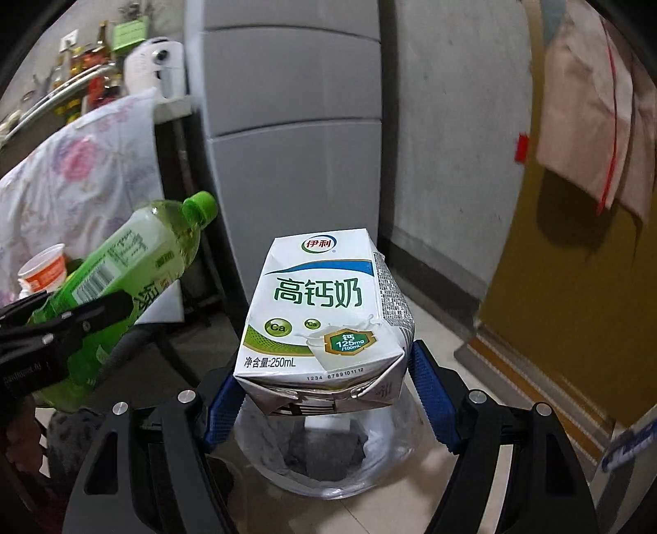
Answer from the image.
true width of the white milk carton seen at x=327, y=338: 7.8 centimeters
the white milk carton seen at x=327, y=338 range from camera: 10.0 centimeters
